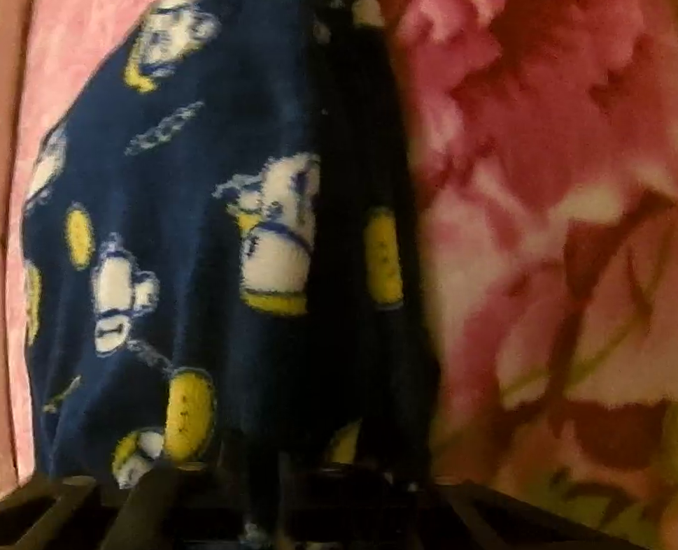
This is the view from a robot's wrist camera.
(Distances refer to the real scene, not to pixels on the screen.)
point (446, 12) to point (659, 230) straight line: 112 mm
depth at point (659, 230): 136 mm
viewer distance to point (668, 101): 132 mm
